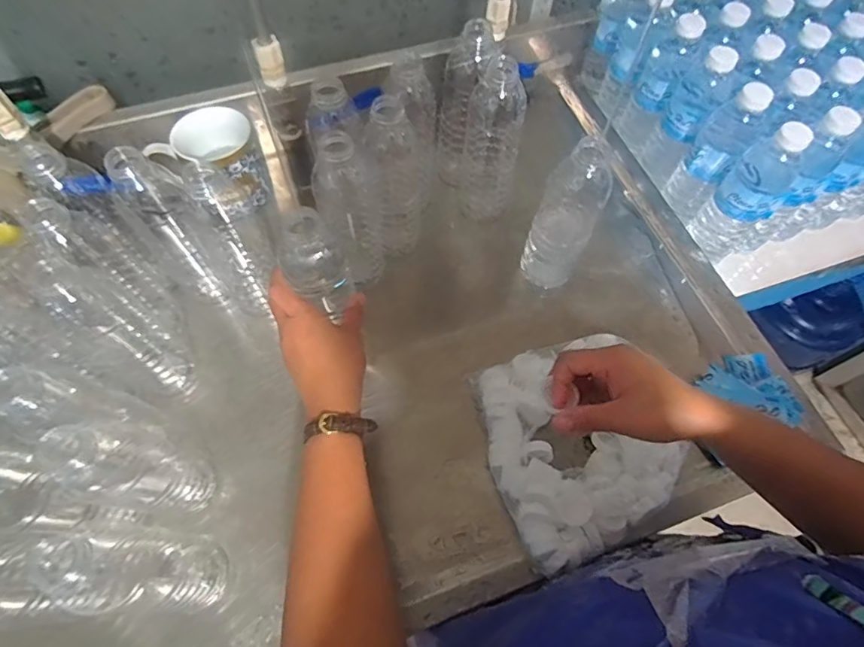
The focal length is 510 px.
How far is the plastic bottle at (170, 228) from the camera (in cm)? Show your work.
Opposite edges: (122, 146), (225, 310)
Actual size ≈ 19.9 cm
Size in pixels = √((225 - 122)² + (310 - 146)²) = 194 px
Distance = focal length × actual size / size in pixels = 510 × 19.9 / 194 = 52.3 cm
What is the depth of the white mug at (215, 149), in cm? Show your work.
Opposite edges: (145, 146), (267, 203)
Actual size ≈ 16.2 cm
Size in pixels = √((267 - 145)² + (203 - 146)²) = 135 px
Distance = focal length × actual size / size in pixels = 510 × 16.2 / 135 = 61.2 cm
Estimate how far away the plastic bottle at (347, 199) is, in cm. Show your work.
Opposite edges: (331, 131), (369, 284)
Actual size ≈ 16.6 cm
Size in pixels = √((369 - 331)² + (284 - 131)²) = 158 px
Distance = focal length × actual size / size in pixels = 510 × 16.6 / 158 = 53.6 cm
